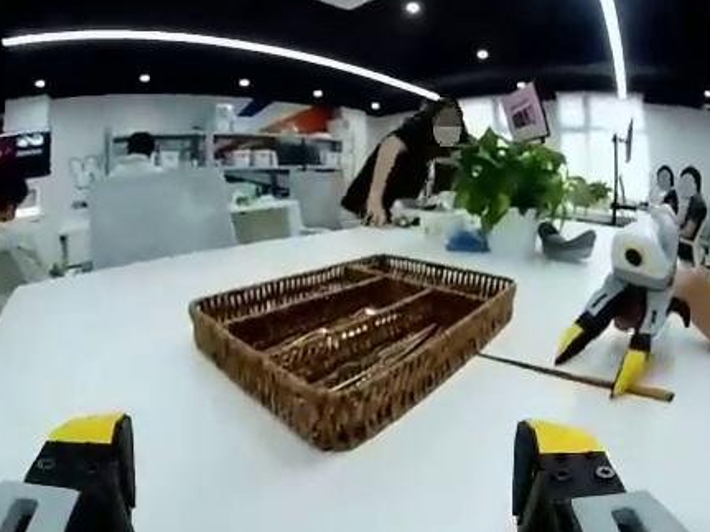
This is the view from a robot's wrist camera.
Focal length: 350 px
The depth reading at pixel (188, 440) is 21.6 centimeters.
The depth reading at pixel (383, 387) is 23.3 centimeters.
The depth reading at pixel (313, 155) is 418.9 centimeters.
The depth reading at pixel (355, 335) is 33.5 centimeters.
